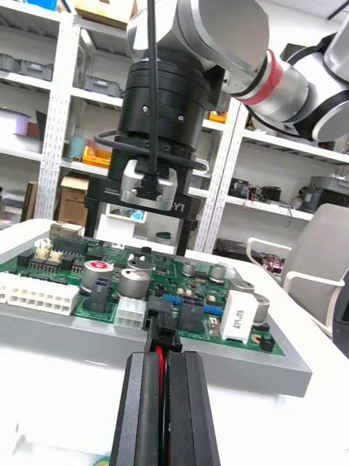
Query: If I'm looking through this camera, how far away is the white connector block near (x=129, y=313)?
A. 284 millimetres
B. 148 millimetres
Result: B
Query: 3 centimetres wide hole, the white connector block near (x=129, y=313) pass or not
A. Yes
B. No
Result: A
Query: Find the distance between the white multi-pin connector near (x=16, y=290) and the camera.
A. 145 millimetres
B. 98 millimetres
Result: A
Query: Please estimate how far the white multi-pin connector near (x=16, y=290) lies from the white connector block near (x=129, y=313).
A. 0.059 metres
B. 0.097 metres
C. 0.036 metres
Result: A
